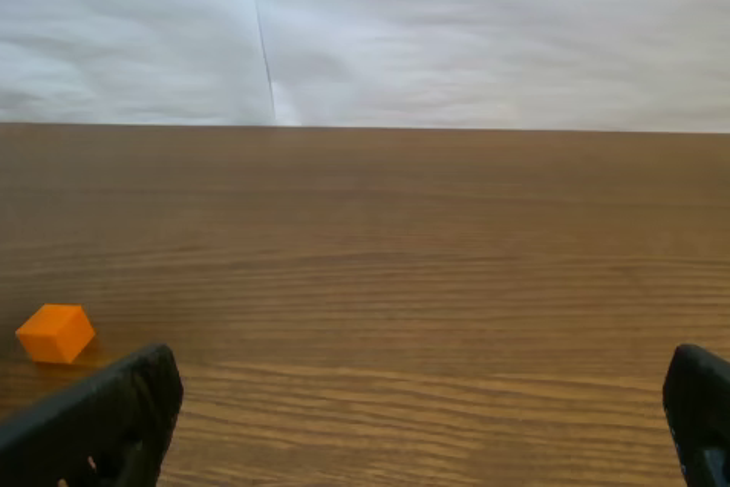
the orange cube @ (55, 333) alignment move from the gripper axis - left by 233 mm, down by 139 mm
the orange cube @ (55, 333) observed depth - 312 mm
